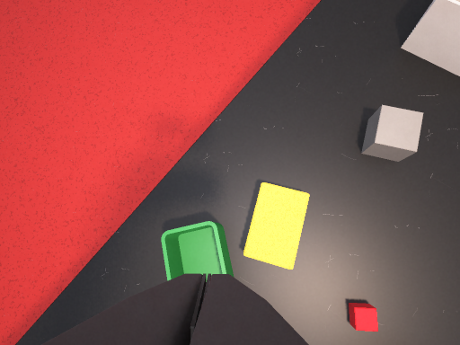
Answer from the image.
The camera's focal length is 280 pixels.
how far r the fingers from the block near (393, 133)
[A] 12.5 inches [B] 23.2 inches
[A] 12.5 inches

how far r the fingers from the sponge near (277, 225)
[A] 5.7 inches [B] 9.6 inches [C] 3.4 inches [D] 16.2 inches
[B] 9.6 inches

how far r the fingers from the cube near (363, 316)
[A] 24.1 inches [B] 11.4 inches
[B] 11.4 inches

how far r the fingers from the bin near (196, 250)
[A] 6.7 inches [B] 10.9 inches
[B] 10.9 inches

